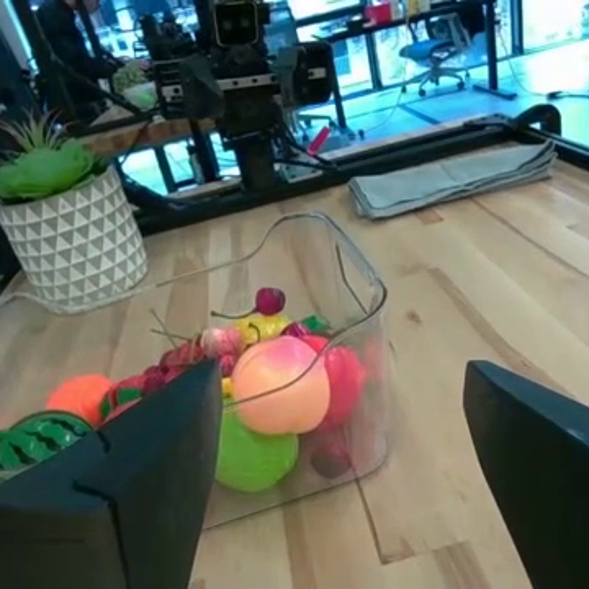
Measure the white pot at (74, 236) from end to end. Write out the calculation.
Real span ≈ 12.4 cm
Edges: (20, 262), (135, 224)
Apparent span = √((135 − 20)² + (262 − 224)²) = 121 px
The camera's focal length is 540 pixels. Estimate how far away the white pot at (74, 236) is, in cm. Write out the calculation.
Distance from the camera = focal length × real span ÷ apparent span = 540 × 12.4 ÷ 121 = 55.3 cm
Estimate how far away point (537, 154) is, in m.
0.625
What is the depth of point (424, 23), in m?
4.788
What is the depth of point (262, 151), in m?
0.724
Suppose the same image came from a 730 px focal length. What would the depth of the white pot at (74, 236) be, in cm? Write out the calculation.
Distance from the camera = focal length × real span ÷ apparent span = 730 × 12.4 ÷ 121 = 74.8 cm
